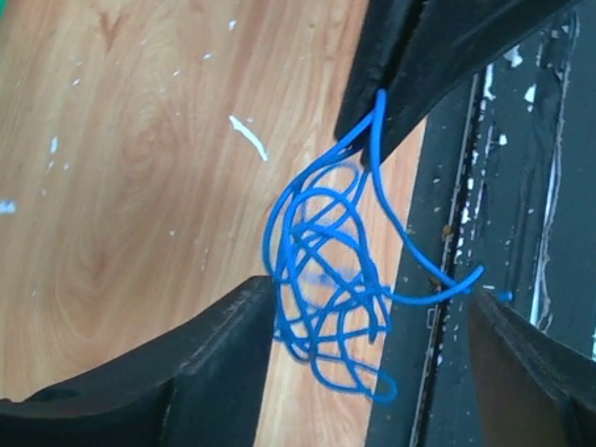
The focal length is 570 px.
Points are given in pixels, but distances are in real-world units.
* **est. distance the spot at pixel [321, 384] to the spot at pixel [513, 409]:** 26 centimeters
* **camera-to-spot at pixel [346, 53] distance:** 37 centimeters
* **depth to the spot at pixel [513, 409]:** 9 centimeters
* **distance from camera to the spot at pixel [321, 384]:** 34 centimeters
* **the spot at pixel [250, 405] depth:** 13 centimeters
